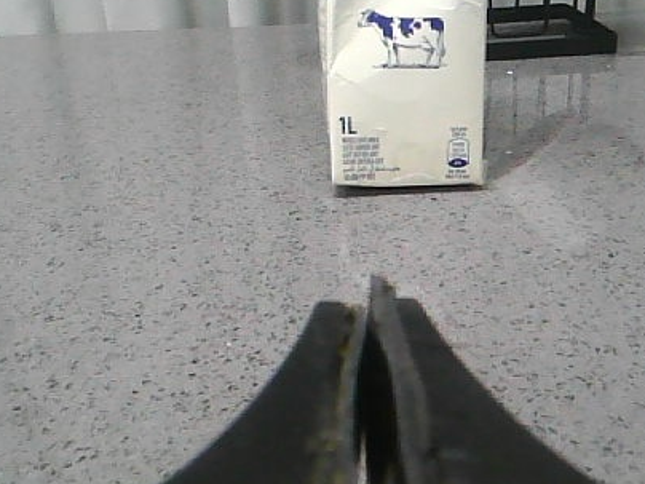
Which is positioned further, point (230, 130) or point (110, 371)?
point (230, 130)

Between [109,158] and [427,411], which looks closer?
[427,411]

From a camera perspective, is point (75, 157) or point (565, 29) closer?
point (75, 157)

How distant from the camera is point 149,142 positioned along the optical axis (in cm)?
47.6

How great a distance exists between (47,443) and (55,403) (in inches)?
0.74

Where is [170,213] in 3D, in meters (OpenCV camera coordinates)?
(-0.073, -0.014, 0.381)

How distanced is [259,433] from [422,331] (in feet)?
0.110

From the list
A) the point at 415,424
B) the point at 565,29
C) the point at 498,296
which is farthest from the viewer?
the point at 565,29

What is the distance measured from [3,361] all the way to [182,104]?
0.293 meters

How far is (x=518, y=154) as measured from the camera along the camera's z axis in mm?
418

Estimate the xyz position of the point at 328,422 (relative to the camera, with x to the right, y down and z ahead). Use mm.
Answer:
(1, 18, 82)

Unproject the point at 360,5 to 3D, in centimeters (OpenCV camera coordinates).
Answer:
(1.6, -10.4, 33.7)

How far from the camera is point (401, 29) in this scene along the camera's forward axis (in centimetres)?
34.0

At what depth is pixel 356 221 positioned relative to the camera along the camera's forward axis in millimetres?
357

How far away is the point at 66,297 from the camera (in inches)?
12.51

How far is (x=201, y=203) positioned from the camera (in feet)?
1.274

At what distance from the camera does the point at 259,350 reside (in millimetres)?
274

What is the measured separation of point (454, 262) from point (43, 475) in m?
0.167

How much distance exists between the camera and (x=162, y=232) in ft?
1.189

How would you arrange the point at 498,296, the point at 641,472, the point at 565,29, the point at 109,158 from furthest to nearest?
1. the point at 565,29
2. the point at 109,158
3. the point at 498,296
4. the point at 641,472

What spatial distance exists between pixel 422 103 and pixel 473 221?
0.194 ft

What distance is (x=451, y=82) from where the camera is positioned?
35.0 cm

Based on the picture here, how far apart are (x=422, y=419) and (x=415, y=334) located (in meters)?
0.023
